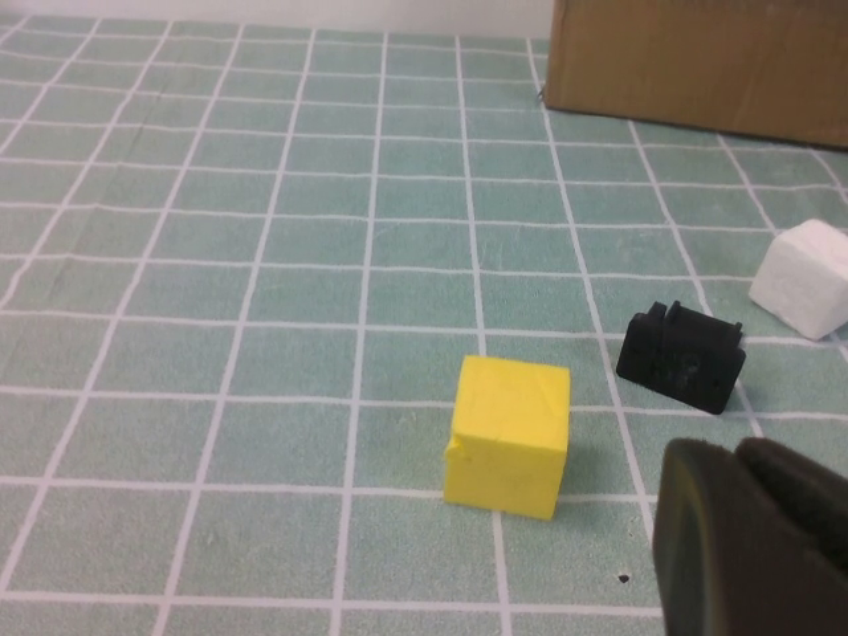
> Would you mind estimating how wide the yellow cube is? Answer in a sentence.
To grasp the yellow cube, the gripper must open about 0.035 m.
> So how far away from us is the yellow cube in this picture? Answer in a sentence.
The camera's distance to the yellow cube comes out to 0.237 m.
